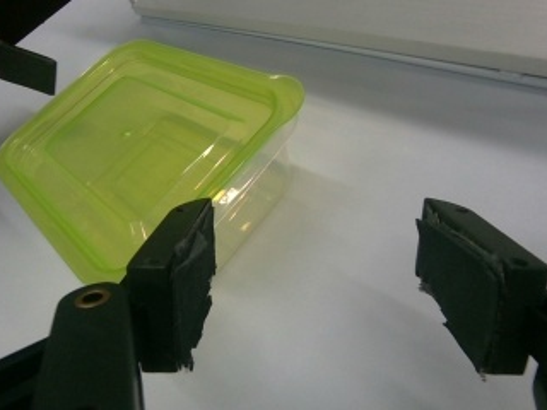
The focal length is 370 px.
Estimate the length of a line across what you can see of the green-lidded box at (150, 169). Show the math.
True span ≈ 11.3 cm
Endpoints: (56, 248), (266, 75)
Apparent span = √((266 − 56)² + (248 − 75)²) = 272 px
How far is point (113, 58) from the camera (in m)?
0.218
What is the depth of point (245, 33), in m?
0.280
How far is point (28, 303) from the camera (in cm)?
20.5
